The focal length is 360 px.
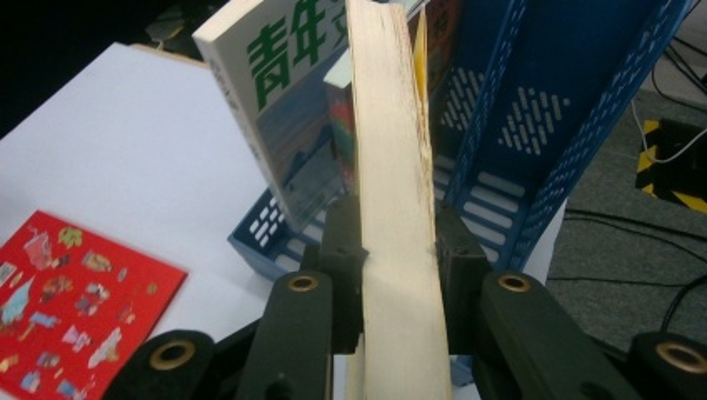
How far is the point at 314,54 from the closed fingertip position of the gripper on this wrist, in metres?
0.227

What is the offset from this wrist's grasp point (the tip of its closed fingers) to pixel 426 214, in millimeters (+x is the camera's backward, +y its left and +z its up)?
(27, -8, 3)

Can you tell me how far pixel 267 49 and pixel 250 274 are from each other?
25.9cm

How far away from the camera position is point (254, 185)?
482mm

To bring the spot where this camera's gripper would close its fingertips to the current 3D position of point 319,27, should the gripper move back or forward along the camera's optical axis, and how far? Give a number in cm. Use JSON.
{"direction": "forward", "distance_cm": 17.3}

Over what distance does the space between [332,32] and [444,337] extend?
0.283 m

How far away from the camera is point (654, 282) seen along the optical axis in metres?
1.014

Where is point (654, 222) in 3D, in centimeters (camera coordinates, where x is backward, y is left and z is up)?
(-110.5, -92.6, -6.8)

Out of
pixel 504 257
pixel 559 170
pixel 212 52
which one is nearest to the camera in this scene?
pixel 212 52

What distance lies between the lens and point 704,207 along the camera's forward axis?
1.112m

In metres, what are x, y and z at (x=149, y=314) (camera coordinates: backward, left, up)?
(-0.395, 0.223, -0.125)

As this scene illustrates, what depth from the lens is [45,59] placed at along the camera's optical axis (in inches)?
47.40

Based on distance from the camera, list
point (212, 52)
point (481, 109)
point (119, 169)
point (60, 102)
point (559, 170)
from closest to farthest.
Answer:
point (212, 52), point (481, 109), point (559, 170), point (119, 169), point (60, 102)

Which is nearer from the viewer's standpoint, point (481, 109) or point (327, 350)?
point (327, 350)

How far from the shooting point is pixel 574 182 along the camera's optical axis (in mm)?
260

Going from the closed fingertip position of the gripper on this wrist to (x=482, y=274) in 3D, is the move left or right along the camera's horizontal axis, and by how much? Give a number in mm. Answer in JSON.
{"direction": "right", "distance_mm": 18}

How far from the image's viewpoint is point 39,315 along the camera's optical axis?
1.321ft

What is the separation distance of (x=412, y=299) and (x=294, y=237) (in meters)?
0.369

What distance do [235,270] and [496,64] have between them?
1.120ft

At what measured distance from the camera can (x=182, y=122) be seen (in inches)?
21.68

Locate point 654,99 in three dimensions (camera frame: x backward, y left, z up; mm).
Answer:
(-1354, -1135, 381)

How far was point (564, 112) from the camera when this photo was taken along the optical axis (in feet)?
1.143

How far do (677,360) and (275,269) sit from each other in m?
0.305

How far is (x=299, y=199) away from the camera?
1.295 ft

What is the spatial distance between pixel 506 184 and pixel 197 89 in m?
0.491

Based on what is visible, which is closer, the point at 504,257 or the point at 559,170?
the point at 559,170

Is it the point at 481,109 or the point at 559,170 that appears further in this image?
the point at 559,170
